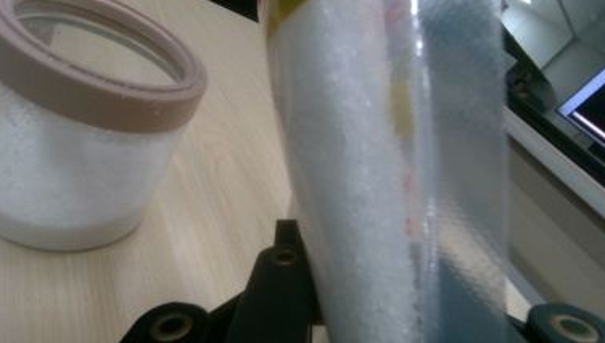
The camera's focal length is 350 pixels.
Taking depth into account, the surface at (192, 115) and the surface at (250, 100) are 24 cm apart.
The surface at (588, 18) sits 237 cm from the camera.
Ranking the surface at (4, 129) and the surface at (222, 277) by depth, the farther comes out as the surface at (222, 277).
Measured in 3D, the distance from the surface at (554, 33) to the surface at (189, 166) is 307 cm.
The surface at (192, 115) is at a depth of 15 cm.
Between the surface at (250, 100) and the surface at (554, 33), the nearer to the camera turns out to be the surface at (250, 100).
